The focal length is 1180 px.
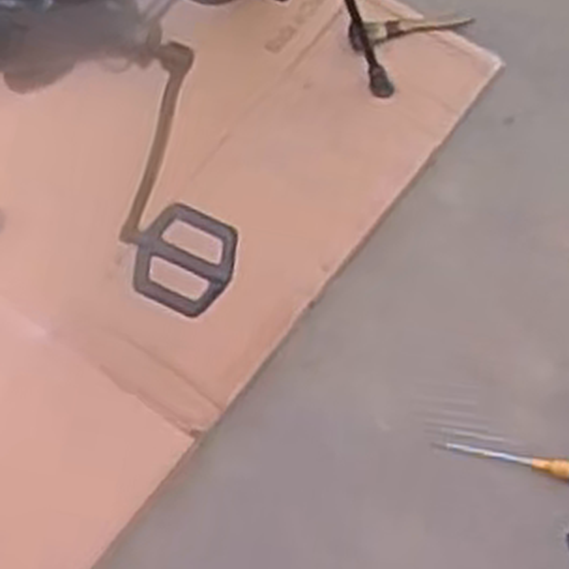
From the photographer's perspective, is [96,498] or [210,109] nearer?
[96,498]

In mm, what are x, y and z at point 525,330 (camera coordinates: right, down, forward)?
(245, 47, 1216)

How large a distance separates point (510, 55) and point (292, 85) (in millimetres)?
259

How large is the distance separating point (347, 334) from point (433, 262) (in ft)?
0.401

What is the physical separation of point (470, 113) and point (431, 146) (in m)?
0.066

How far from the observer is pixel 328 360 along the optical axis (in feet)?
3.934

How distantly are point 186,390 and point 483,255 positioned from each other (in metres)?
0.342

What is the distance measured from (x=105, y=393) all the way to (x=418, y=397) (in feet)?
1.047

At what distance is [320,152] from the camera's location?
1305 millimetres

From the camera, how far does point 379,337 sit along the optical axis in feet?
3.958

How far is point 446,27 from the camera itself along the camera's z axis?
1.388 meters

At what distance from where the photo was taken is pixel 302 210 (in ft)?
4.170

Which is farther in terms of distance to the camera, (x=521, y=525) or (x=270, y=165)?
(x=270, y=165)

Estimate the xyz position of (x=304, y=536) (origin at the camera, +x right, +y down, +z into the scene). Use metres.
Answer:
(0.019, 0.245, 1.146)

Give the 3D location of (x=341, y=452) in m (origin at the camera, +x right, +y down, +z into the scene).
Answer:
(0.056, 0.165, 1.166)

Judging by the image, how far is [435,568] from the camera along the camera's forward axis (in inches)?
44.54

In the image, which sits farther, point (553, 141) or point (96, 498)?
point (553, 141)

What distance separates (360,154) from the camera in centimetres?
131.1

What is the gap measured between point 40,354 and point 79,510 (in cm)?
16.9

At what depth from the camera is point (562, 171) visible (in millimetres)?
1292

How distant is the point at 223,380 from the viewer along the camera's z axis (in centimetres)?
120.4
